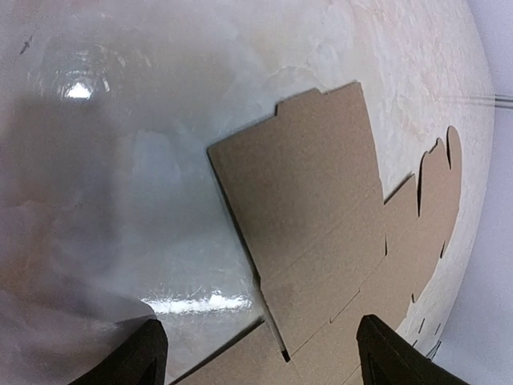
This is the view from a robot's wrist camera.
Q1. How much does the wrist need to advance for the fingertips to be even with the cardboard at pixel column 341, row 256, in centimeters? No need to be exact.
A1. 6 centimeters.

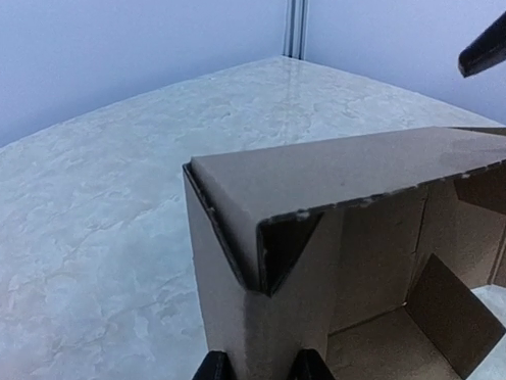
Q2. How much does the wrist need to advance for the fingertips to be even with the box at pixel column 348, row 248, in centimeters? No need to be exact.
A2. 6 centimeters.

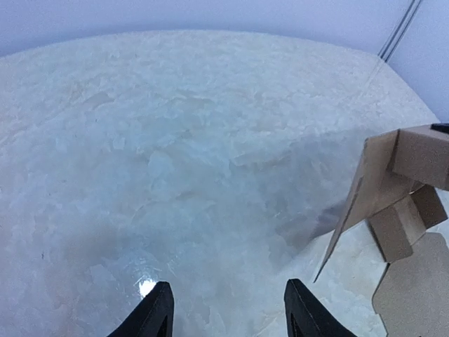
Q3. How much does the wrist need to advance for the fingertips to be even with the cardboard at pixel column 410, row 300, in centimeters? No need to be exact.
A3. 5 centimeters.

